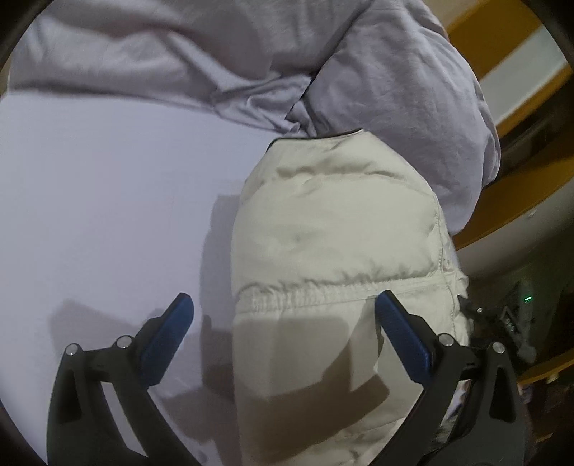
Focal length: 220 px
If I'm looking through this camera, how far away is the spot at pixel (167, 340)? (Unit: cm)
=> 7 centimetres
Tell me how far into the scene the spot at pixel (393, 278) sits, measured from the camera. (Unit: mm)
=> 114 millimetres
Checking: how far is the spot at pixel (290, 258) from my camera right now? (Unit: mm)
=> 111 millimetres
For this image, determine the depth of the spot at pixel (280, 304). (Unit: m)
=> 0.10 metres
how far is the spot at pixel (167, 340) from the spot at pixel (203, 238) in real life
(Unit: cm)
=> 9 centimetres
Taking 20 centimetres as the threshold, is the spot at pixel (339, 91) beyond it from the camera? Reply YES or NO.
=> YES
